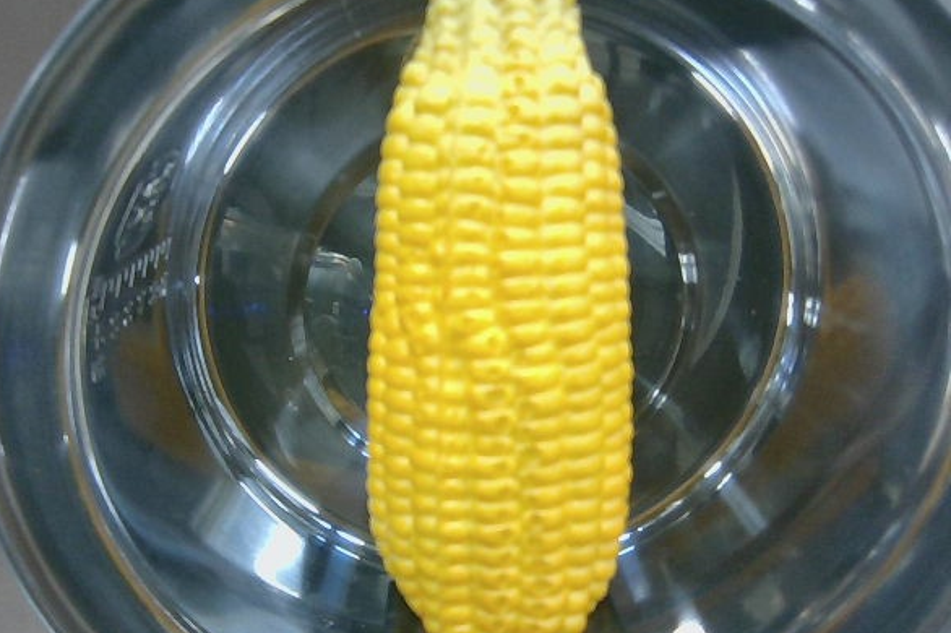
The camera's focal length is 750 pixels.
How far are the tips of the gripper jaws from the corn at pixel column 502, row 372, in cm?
7.1
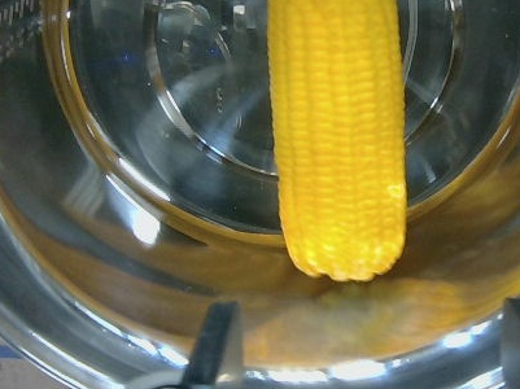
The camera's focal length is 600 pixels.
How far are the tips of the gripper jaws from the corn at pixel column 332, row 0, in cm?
9.9
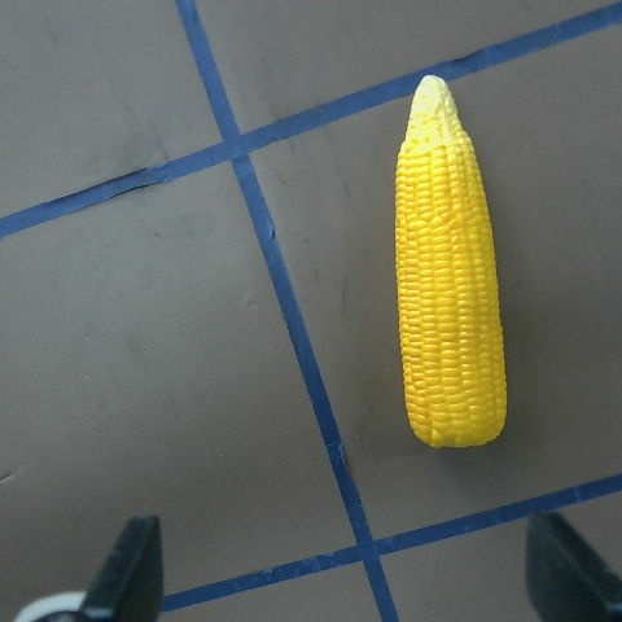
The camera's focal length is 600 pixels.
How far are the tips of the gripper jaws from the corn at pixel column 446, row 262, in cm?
15.8
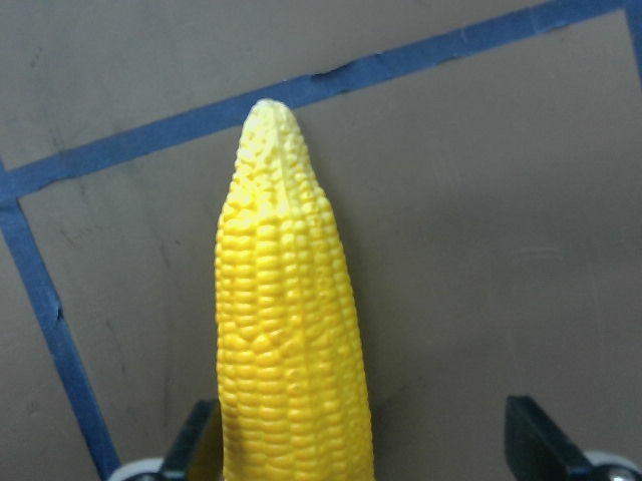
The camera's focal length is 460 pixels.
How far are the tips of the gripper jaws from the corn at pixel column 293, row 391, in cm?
3.7
